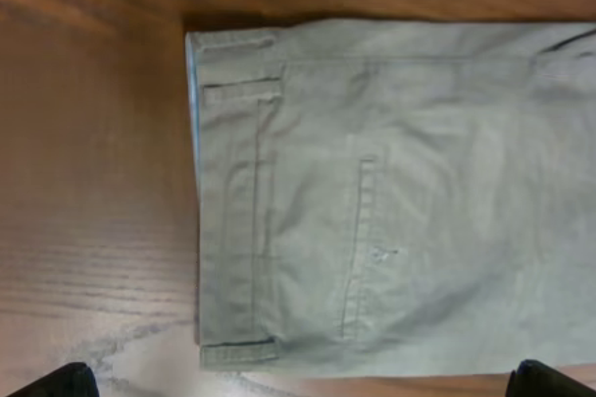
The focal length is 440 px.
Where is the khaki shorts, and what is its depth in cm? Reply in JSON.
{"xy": [463, 175], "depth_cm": 32.4}
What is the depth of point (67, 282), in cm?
27.7
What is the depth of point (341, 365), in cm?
32.9
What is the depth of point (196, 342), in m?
0.31
